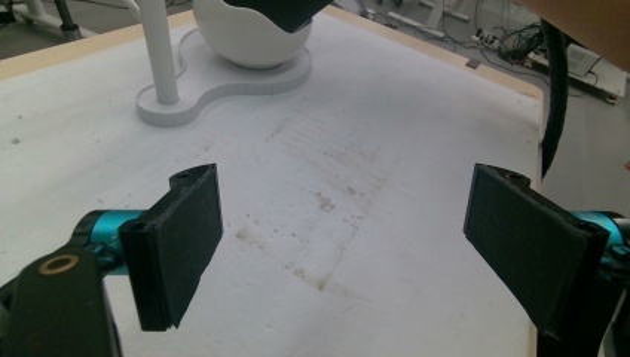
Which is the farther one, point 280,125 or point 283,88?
point 283,88

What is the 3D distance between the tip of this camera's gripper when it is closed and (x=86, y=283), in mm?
77

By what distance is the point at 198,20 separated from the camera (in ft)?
1.132

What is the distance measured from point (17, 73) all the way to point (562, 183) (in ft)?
6.089

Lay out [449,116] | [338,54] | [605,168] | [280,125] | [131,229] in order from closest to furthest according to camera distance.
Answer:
[131,229] → [280,125] → [449,116] → [338,54] → [605,168]

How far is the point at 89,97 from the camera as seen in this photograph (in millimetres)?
322

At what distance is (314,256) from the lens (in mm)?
241

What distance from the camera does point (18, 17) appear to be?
1.581 m

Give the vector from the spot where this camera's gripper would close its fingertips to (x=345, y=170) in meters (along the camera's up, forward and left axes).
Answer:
(0.016, 0.201, -0.020)

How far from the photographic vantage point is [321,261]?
239 mm

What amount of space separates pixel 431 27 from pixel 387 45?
228.0 cm

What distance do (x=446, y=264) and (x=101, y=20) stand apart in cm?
228.0

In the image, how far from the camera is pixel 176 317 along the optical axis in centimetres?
7.3

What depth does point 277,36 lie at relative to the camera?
0.340m

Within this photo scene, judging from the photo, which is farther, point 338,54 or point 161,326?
point 338,54

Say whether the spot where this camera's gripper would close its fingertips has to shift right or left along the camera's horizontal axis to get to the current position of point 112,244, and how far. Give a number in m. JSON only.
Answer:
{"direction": "left", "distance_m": 0.056}

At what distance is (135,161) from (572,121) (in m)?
2.443

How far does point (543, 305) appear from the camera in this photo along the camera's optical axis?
73 millimetres

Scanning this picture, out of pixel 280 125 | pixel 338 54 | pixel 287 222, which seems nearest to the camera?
pixel 287 222

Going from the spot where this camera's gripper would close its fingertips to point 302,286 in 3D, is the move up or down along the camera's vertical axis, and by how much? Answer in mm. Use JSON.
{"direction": "down", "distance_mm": 67}

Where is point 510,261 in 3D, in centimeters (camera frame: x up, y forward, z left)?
(-2.2, 8.4, -5.1)

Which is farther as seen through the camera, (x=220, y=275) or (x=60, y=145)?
(x=60, y=145)

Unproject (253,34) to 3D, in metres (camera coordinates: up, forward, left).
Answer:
(0.150, 0.336, 0.065)

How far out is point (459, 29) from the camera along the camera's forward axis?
2.545m

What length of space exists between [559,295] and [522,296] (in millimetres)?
12

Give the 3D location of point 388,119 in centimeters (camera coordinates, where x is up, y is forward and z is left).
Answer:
(7.2, 39.4, -8.9)

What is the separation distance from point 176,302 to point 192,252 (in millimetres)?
13
